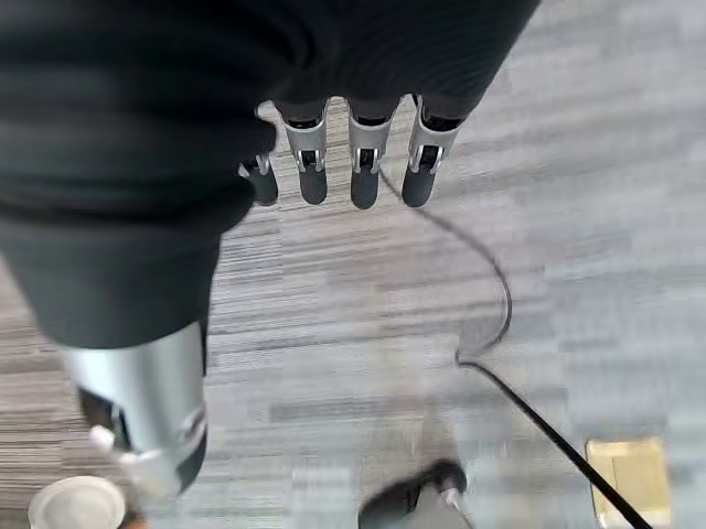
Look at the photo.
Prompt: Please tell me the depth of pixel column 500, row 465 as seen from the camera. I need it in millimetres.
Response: 543 millimetres

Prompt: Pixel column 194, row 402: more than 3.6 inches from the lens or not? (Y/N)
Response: N

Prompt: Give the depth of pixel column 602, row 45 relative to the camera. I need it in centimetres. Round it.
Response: 54 centimetres

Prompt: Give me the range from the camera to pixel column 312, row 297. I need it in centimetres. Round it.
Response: 61 centimetres

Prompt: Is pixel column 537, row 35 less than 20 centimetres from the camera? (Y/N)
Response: N

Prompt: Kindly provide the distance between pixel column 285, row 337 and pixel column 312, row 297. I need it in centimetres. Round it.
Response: 9 centimetres

